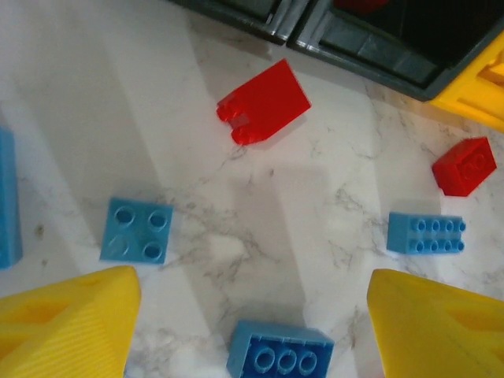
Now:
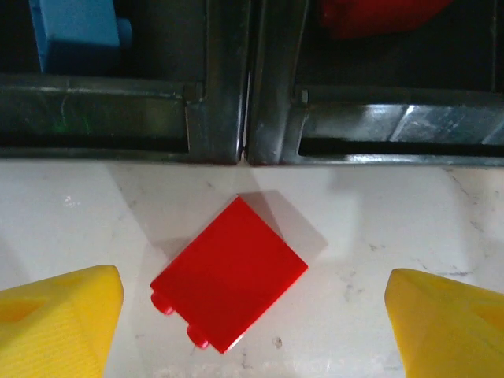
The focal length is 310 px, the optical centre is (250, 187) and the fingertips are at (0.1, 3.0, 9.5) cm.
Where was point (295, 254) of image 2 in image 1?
[305, 97]
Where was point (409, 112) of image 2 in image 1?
[370, 37]
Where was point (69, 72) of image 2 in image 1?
out of view
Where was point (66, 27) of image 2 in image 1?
out of view
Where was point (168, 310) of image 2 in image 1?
[234, 114]
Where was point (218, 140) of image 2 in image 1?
[285, 21]
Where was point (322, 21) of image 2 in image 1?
out of view
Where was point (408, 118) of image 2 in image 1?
[368, 41]
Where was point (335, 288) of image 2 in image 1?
[306, 147]
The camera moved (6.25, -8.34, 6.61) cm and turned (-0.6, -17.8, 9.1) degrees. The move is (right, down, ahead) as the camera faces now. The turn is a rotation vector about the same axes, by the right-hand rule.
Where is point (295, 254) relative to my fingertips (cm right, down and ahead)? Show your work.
Match in image 1: (305, 97)
Lens distortion: small
With the camera's turn undone = (305, 97) rotated by (0.6, 17.8, -9.1) degrees = (396, 67)
Parallax in y = 67 − 254 = -187 px
Pixels from centre = 67 − 187 = -120 px
Depth = (focal length × move down − pixels from centre × move ahead) ÷ parallax = (310 × (-8.34) − (-120) × 6.61) ÷ (-187) = (-2585.4 − (-793.2)) ÷ (-187) = -1792.2 ÷ (-187) = 9.6 cm
Right of the camera = (x − centre x) × depth ÷ focal length = (295 − 250) × 9.6 ÷ 310 = 1.4 cm
Down from the camera = (y − centre y) × depth ÷ focal length = (254 − 187) × 9.6 ÷ 310 = 2.1 cm
Offset = (right, down, depth) − fingertips = (1.4, 2.1, 9.6) − (0.1, 3.0, 9.5) = (1.3, -0.9, 0.1) cm
Is that point where the fingertips would close? maybe
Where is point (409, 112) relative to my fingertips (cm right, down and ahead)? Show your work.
Match in image 1: (370, 37)
Lens distortion: small
With the camera's turn undone = (370, 37) rotated by (0.6, 17.8, -9.1) degrees = (468, -24)
Parallax in y = -24 − 112 = -136 px
Pixels from centre = -24 − 187 = -211 px
Depth = (focal length × move down − pixels from centre × move ahead) ÷ parallax = (310 × (-8.34) − (-211) × 6.61) ÷ (-136) = (-2585.4 − (-1394.71)) ÷ (-136) = -1190.69 ÷ (-136) = 8.8 cm
Right of the camera = (x − centre x) × depth ÷ focal length = (409 − 250) × 8.8 ÷ 310 = 4.5 cm
Down from the camera = (y − centre y) × depth ÷ focal length = (112 − 187) × 8.8 ÷ 310 = -2.1 cm
Offset = (right, down, depth) − fingertips = (4.5, -2.1, 8.8) − (0.1, 3.0, 9.5) = (4.4, -5.1, -0.7) cm
Is that point where the fingertips would close? no
